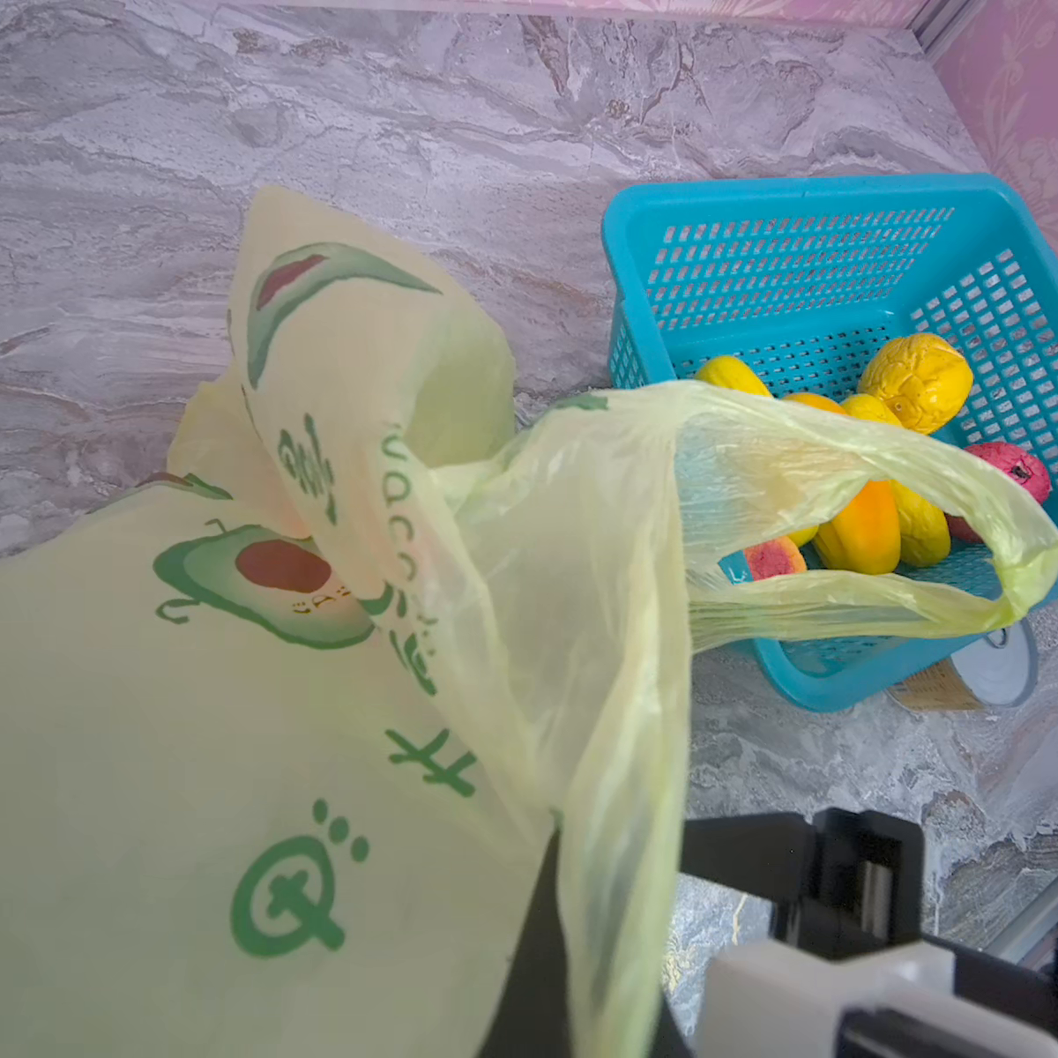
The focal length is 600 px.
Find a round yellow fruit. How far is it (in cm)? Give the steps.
Position in the image: (918, 376)
Edge pixels: (881, 348), (959, 410)
Apparent size = sqrt((959 - 881)^2 + (410 - 348)^2) = 100 px
Physical size ≈ 6.7 cm
Depth = focal length * physical size / apparent size = 600 * 6.7 / 100 = 40.2 cm
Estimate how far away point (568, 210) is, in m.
0.430
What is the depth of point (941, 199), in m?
0.413
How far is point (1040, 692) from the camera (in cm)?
44.7
